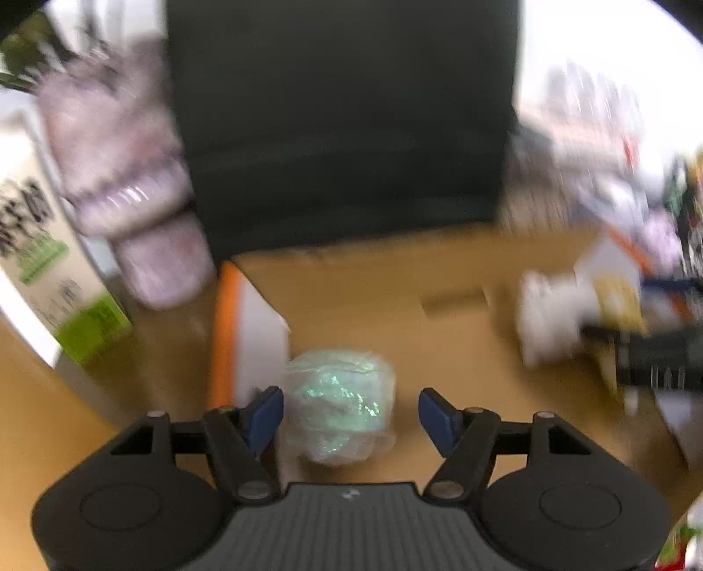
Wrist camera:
**Which is nearer to the camera, would you say: pixel (345, 310) or pixel (559, 218)?**
Pixel (345, 310)

**Depth estimate for pixel (468, 345), please.**
0.222 meters

**Work out which of pixel (102, 150) and pixel (512, 299) is closer to the camera.**
Pixel (102, 150)

**Out of pixel (283, 292) and pixel (355, 233), which is closer in?**
Pixel (283, 292)

